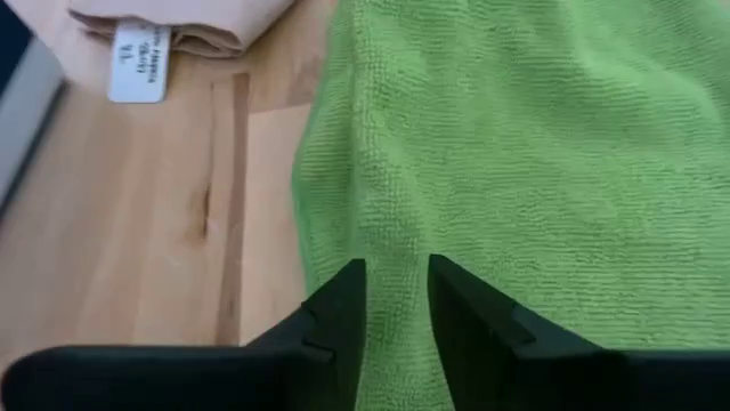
Query: Is the strip of image to the left of the cloth at [516, 146] wider than the strip to its right?
1) no
2) yes
Result: 2
Query: To spot the cloth at [516, 146] near the beginning of an edge-to-edge sweep of the photo, should the sweep begin at the left or right edge?
1) right
2) left
Result: 1
